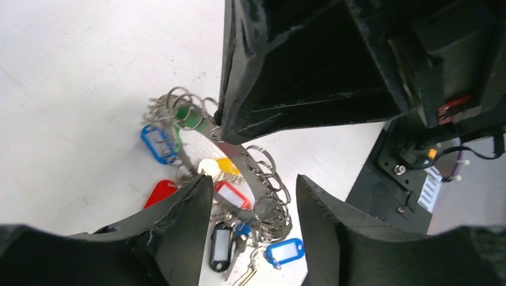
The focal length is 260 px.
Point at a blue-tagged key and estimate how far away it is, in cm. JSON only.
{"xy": [285, 251], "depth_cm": 29.3}
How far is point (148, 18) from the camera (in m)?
0.314
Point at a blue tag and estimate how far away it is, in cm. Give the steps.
Pixel: (148, 130)
Edges: (145, 125), (171, 163)
Size in pixels = √((171 − 145)² + (163 − 125)²) = 46 px
Physical size ≈ 5.0 cm
Distance = focal length × physical size ÷ size in pixels = 260 × 5.0 ÷ 46 = 28.3 cm
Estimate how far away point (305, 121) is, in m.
0.107
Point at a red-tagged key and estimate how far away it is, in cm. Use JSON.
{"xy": [224, 187], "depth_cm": 28.6}
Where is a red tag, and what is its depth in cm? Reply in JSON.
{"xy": [164, 184], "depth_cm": 27.3}
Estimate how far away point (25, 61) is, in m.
0.263
